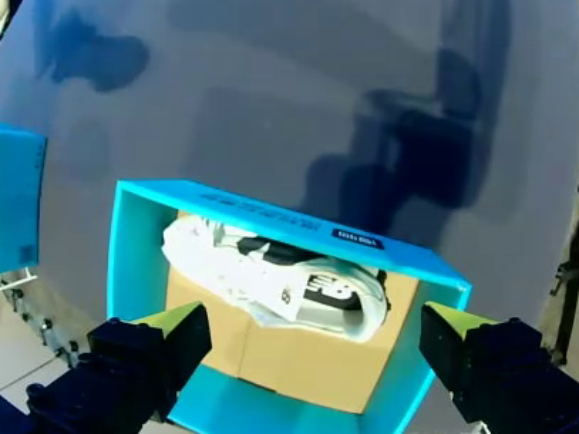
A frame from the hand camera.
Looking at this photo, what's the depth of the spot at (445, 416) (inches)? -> 15.2
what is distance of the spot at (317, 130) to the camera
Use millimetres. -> 381
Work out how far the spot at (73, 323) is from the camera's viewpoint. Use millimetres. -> 529
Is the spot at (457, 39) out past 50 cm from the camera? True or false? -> false
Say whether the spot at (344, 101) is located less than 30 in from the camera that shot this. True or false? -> true
